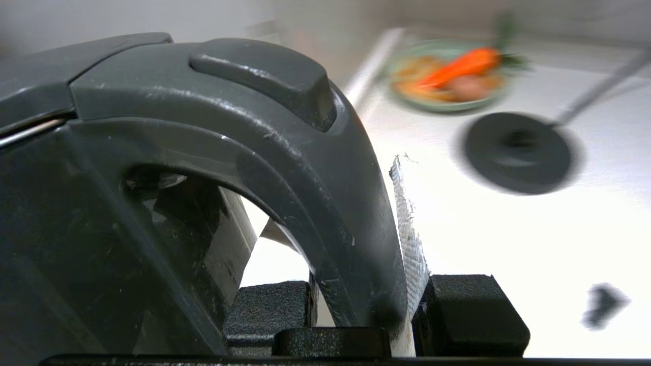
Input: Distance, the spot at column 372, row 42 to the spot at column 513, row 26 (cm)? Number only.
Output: 24.9
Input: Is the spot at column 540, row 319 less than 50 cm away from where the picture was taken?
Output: Yes.
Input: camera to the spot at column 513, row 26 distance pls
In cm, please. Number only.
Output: 58.1
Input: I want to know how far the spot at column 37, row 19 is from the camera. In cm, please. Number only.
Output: 46.6
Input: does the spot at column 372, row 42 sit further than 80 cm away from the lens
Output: No.
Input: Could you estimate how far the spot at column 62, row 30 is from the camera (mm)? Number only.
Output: 485
